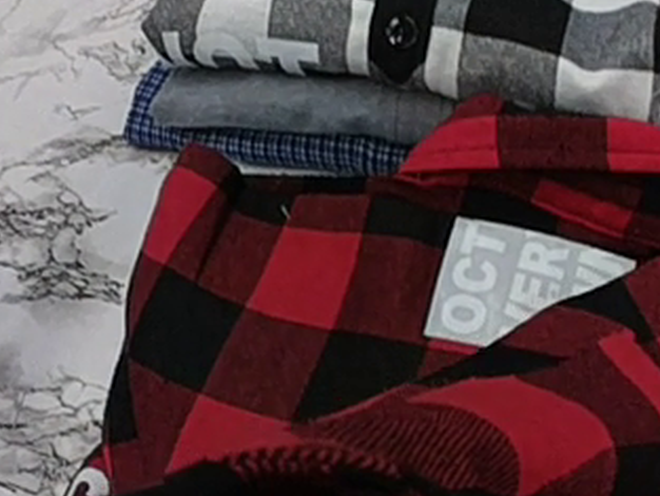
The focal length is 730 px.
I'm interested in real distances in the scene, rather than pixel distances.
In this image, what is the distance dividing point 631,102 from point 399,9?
0.315ft

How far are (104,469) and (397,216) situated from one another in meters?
0.157

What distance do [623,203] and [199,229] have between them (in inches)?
6.48

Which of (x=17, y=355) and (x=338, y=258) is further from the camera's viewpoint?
(x=17, y=355)

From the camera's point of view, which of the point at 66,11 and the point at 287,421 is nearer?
the point at 287,421

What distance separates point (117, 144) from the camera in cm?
40.0

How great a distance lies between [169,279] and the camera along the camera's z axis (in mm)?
277

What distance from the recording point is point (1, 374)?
323 millimetres

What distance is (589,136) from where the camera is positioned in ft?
0.825

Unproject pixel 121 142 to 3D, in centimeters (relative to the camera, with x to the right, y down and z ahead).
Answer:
(-11.9, -6.1, 40.1)

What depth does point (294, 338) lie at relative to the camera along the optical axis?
26.5 cm

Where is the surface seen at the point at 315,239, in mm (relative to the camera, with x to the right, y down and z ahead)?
(-6, -3, 284)

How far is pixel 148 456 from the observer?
251mm

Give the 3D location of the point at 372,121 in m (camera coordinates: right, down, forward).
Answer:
(0.018, -0.055, 0.312)

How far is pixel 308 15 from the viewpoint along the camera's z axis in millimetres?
296

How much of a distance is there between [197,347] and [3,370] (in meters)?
0.124

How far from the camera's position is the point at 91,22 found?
1.590 feet

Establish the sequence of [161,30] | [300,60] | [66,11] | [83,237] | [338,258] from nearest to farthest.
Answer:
[338,258] < [300,60] < [161,30] < [83,237] < [66,11]

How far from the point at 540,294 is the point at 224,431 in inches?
4.83

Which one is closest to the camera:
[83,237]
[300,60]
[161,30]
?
[300,60]

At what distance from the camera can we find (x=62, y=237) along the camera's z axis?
14.43 inches

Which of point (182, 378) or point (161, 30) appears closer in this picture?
point (182, 378)

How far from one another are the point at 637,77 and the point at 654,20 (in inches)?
0.99
